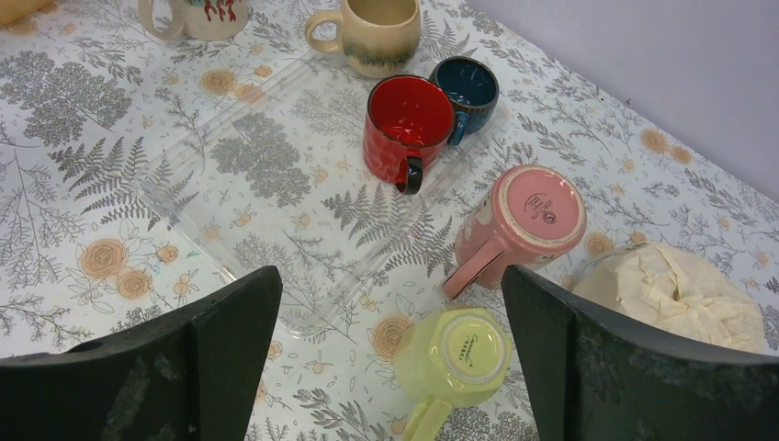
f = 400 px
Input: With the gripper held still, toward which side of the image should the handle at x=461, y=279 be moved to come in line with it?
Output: left
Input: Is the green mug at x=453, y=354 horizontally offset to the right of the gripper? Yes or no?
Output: Yes.
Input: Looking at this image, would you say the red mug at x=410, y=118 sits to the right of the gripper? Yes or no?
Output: Yes.
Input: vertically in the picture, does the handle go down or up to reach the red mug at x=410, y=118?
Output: up
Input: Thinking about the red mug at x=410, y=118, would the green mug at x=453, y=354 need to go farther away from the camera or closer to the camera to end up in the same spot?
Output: farther
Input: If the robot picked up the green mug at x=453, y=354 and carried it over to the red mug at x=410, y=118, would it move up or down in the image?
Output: up
